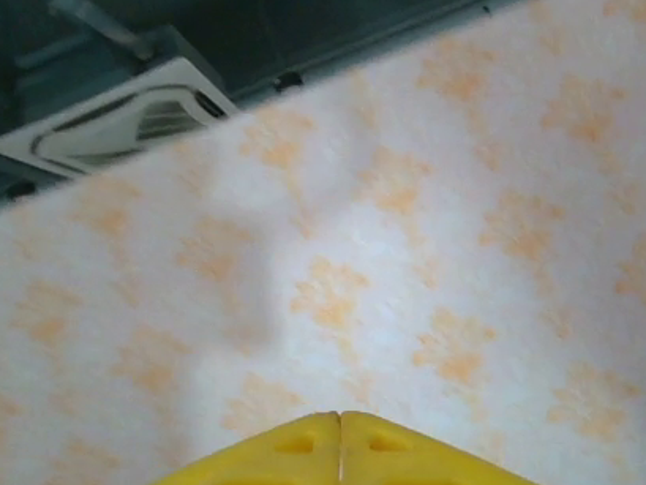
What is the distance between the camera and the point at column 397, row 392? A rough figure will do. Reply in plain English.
It's 427 mm away.
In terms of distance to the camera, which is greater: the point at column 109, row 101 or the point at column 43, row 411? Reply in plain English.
The point at column 109, row 101, it's more distant.
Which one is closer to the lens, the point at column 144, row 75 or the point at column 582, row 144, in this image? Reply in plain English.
That would be the point at column 582, row 144.
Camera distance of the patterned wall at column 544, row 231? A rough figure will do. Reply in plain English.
Its depth is about 419 mm.
